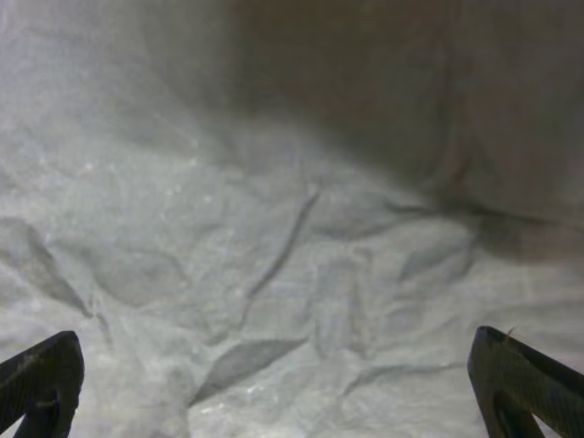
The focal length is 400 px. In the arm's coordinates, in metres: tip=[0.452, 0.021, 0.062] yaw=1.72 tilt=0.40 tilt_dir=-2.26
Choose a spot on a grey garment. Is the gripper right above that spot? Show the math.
Grey garment: pixel (267, 187)
Where the gripper would land: (321, 278)
Offset right in the image ≈ -0.023 m
Offset up in the image ≈ 0.037 m
Image right, in the arm's axes = (cos(yaw), sin(yaw)) = (cos(1.72), sin(1.72)) = (-0.149, 0.989)
Image up, in the arm's axes = (-sin(yaw), cos(yaw)) = (-0.989, -0.149)
Move = offset right * image right + offset up * image up = -0.023 * (-0.149, 0.989) + 0.037 * (-0.989, -0.149) = (-0.033, -0.028) m
Target = tip + move = (0.452, 0.021) + (-0.033, -0.028) = (0.419, -0.007) m
Distance to move = sqrt((-0.033)^2 + (-0.028)^2) = 0.043 m
Lined up (within 0.02 m)? 0.043 >= 0.02, so no
